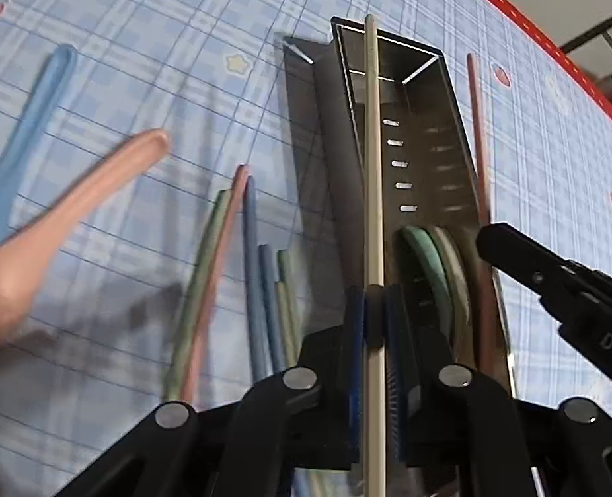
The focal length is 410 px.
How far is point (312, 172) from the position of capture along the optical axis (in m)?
0.239

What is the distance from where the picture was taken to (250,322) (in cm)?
20.3

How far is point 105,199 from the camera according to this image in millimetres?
181

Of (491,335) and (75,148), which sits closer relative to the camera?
(75,148)

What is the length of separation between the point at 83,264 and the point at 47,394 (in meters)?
0.065

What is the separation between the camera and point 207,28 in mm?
225

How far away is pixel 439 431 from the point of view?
0.230 feet

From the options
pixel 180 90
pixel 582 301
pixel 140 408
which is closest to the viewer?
pixel 582 301

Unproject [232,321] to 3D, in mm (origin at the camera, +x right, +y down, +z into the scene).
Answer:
(-37, 37, 200)

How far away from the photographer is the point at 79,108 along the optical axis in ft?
0.596

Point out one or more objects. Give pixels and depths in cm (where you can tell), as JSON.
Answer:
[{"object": "pink chopstick", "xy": [478, 133]}, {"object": "cream chopstick", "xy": [373, 147], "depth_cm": 14.2}, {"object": "blue spoon", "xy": [8, 180]}]

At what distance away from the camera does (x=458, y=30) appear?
0.354 m

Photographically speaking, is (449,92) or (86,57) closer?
(86,57)

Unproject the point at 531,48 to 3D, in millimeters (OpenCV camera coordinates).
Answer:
(296, -265, 435)

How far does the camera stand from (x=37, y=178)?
167mm

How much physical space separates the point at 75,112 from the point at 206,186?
3.29 inches

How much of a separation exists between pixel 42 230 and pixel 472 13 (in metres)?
0.459

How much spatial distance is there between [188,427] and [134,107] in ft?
0.587
